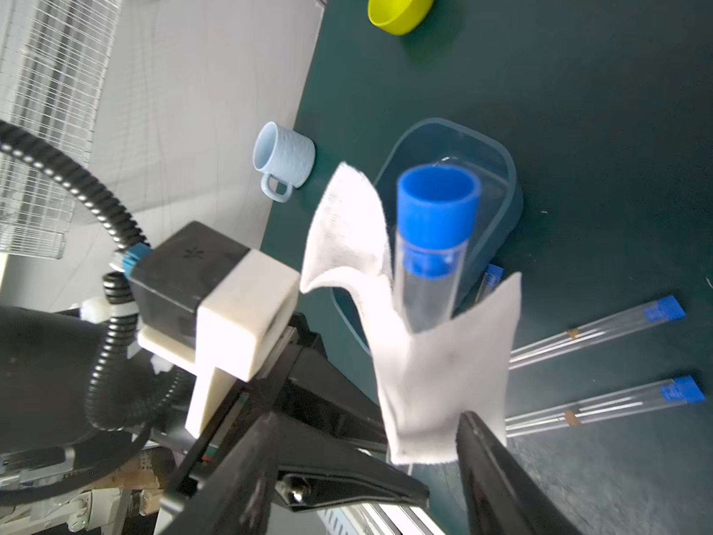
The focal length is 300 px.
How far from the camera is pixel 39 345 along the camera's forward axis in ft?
0.399

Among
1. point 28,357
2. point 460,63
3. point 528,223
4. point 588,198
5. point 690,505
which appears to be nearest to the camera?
point 28,357

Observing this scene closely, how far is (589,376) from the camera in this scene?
251 millimetres

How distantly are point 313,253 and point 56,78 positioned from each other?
23.83 inches

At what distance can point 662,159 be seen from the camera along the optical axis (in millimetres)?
239

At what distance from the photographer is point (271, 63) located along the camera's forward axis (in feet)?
2.128

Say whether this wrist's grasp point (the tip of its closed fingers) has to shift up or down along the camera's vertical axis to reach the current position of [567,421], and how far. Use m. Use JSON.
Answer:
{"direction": "down", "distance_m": 0.075}

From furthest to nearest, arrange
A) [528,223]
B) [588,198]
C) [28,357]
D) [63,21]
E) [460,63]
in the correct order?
1. [63,21]
2. [460,63]
3. [528,223]
4. [588,198]
5. [28,357]

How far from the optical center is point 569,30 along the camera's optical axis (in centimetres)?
30.4

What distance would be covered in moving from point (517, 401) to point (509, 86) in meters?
0.320

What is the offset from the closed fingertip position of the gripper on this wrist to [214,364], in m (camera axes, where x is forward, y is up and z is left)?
(0.010, 0.018, 0.056)

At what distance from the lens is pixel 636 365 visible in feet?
0.762

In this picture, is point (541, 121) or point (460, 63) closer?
point (541, 121)

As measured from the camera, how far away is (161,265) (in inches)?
3.81

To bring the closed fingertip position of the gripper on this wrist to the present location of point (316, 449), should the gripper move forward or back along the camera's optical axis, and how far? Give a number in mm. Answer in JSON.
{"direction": "forward", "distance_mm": 37}

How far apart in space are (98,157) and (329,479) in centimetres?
64.2

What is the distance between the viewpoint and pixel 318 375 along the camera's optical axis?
0.486 feet

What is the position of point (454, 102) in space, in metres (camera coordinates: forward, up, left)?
(0.390, 0.203, -0.130)

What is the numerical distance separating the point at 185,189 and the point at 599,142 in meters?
0.669

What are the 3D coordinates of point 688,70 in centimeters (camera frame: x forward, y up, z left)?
(23.5, 15.0, -27.1)

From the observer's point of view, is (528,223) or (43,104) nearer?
(528,223)

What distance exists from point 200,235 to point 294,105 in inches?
27.21

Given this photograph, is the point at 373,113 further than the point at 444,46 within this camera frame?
Yes

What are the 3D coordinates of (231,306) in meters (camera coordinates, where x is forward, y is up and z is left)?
(0.094, -0.011, 0.039)

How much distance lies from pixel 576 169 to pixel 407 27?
0.337m

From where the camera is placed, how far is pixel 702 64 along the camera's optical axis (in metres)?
0.230

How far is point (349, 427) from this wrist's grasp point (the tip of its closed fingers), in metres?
0.061
